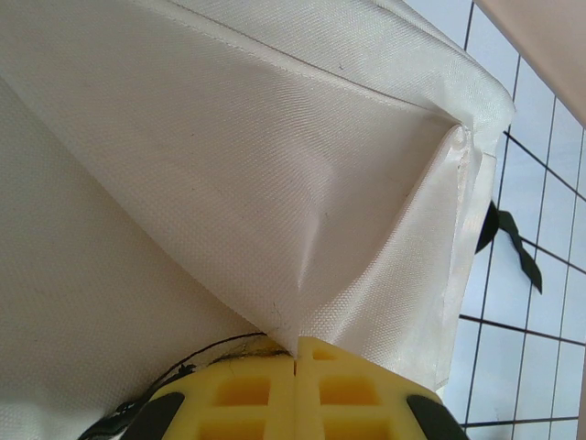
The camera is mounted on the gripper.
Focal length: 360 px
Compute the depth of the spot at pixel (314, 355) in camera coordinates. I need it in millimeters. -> 81
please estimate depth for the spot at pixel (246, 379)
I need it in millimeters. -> 72
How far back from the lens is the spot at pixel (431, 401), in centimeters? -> 6.2
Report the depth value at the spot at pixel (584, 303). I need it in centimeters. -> 51.7
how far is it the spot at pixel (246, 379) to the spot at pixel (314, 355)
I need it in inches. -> 0.7
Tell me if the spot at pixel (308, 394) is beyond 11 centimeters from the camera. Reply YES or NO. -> NO
